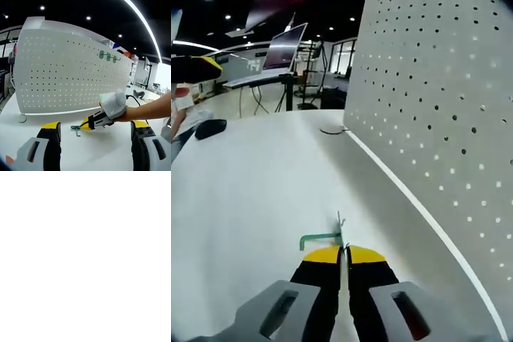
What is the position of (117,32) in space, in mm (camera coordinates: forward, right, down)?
(2495, 1332, -2387)

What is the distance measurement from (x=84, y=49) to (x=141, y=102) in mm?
765

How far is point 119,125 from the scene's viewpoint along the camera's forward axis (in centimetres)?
30.6

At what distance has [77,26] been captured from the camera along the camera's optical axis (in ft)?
7.530

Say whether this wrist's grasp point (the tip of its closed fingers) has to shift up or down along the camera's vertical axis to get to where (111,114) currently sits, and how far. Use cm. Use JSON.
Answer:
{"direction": "down", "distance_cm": 2.7}

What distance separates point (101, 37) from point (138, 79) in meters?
2.975

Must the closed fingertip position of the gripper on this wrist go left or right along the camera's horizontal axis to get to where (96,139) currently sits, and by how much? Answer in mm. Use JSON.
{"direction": "right", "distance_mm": 23}

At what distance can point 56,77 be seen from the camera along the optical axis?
294mm

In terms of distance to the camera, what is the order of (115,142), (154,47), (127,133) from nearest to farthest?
(115,142), (127,133), (154,47)

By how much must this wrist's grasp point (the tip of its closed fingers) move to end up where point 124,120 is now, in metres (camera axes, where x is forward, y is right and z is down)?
(0.088, 0.118, 0.067)

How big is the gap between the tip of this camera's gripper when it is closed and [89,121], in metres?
0.152

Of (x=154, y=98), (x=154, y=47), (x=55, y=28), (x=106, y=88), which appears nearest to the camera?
(x=106, y=88)

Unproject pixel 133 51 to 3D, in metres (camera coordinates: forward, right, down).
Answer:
(3.797, 2.997, -2.281)

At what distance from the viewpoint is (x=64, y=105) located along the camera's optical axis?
34.7cm

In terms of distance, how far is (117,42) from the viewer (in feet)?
11.009

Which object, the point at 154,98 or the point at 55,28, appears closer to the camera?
the point at 154,98

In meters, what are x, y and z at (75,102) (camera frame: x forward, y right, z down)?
(0.372, -0.052, 0.085)

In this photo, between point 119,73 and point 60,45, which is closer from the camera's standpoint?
point 60,45

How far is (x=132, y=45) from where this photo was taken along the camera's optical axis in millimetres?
3184

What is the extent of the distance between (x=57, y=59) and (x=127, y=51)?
5158 mm

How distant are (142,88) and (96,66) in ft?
5.920

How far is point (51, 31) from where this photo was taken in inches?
8.52

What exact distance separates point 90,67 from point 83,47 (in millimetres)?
100

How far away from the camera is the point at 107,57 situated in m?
0.375

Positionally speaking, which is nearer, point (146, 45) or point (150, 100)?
point (150, 100)

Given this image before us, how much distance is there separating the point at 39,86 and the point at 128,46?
476.7 centimetres

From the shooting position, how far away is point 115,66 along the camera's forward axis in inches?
16.68
